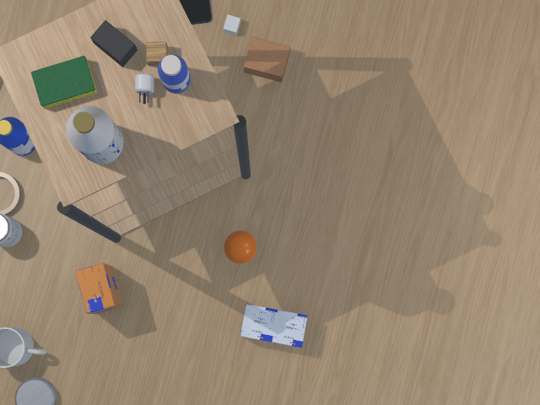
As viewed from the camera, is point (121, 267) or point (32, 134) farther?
point (121, 267)

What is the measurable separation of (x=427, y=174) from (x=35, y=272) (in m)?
0.88

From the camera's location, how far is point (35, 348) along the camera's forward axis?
8.353ft

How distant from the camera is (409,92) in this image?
8.633 feet

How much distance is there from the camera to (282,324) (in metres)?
2.50

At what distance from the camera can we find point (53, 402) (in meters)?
2.53

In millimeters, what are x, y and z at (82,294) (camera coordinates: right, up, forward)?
(-379, -185, 2414)

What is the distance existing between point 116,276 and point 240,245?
0.29 metres

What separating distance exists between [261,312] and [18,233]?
54.8cm

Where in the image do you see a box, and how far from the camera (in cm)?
(273,326), 250.3 cm

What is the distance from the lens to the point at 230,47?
8.659 ft

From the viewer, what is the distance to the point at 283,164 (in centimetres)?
261.4

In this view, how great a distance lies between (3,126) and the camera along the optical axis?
2.43 m

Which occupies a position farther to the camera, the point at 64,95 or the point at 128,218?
the point at 128,218

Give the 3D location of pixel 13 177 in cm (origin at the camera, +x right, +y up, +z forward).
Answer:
(-55.9, 5.4, 260.1)

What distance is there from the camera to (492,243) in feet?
8.53

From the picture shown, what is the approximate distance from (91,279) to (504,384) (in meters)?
0.91
